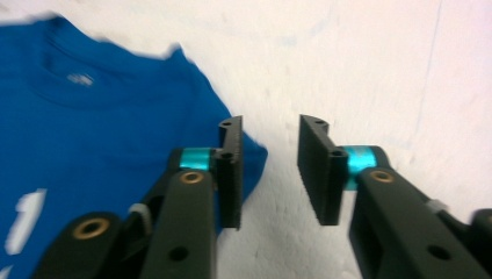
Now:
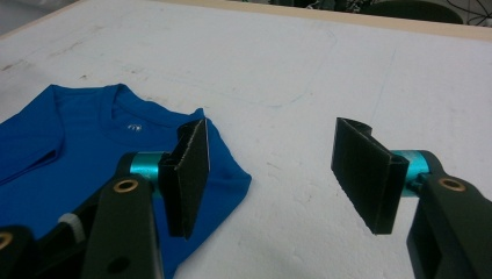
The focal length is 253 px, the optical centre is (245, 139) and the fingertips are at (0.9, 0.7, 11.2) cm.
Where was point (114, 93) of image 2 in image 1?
[49, 31]
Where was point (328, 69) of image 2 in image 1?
out of view
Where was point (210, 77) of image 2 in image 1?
[188, 2]
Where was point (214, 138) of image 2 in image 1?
[204, 91]
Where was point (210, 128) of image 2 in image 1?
[197, 77]
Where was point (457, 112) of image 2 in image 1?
out of view
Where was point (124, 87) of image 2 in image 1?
[64, 22]
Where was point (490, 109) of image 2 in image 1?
out of view
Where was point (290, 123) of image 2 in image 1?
[313, 65]
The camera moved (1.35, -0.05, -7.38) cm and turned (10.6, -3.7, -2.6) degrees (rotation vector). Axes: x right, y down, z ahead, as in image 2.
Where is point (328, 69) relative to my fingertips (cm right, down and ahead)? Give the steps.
In image 1: out of view, so can't triangulate
Depth ≈ 29.2 cm
Right of the camera = (x - centre x) * depth / focal length = (328 - 245) * 29.2 / 253 = 9.6 cm
Down from the camera = (y - centre y) * depth / focal length = (69 - 139) * 29.2 / 253 = -8.1 cm
From the fingertips = (right, down, depth) - fingertips = (9.6, -8.1, 29.2) - (0.9, 0.7, 11.2) = (8.7, -8.8, 18.0) cm
If I closed now, would that point be between the fingertips? no
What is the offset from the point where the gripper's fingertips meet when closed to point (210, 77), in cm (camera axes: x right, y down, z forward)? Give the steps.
In image 1: (188, 2)
Lens distortion: small
Corrected for the turn = (188, 2) rotated by (-10.6, 3.7, 2.6) degrees = (213, 57)
Parallax in y = 57 - 77 = -20 px
Pixels from centre = 57 - 139 = -82 px
Depth = (focal length * move down - pixels from centre * move ahead) / parallax = (253 * (-0.05) - (-82) * (-7.38)) / (-20) = (-12.65 - 605.16) / (-20) = -617.81 / (-20) = 30.9 cm
Right of the camera = (x - centre x) * depth / focal length = (210 - 245) * 30.9 / 253 = -4.3 cm
Down from the camera = (y - centre y) * depth / focal length = (77 - 139) * 30.9 / 253 = -7.6 cm
From the fingertips = (right, down, depth) - fingertips = (-4.3, -7.6, 30.9) - (0.9, 0.7, 11.2) = (-5.2, -8.3, 19.7) cm
If I closed now, would that point be between the fingertips? no
